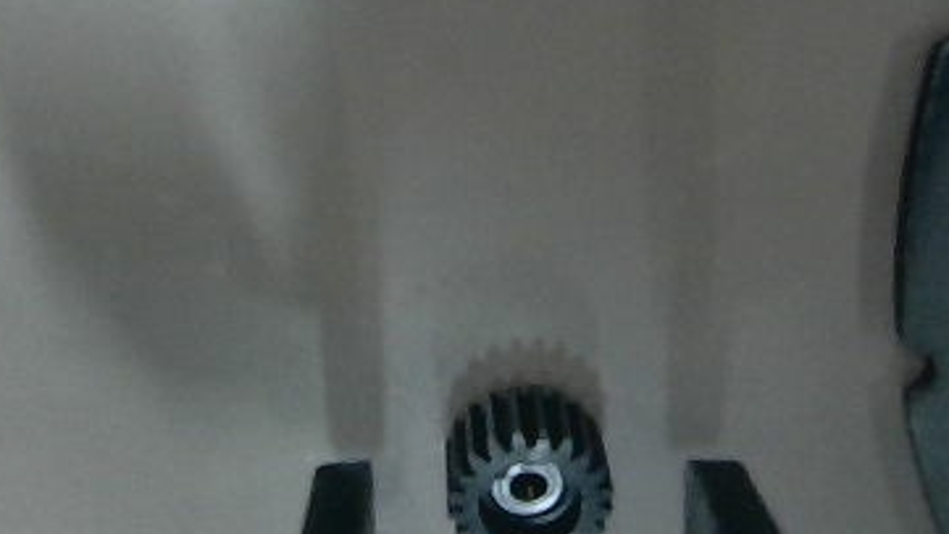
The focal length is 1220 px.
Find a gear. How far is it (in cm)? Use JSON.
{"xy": [527, 459], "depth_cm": 15.6}
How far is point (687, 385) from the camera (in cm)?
16.3
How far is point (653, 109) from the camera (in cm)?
14.8
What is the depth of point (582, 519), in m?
0.158
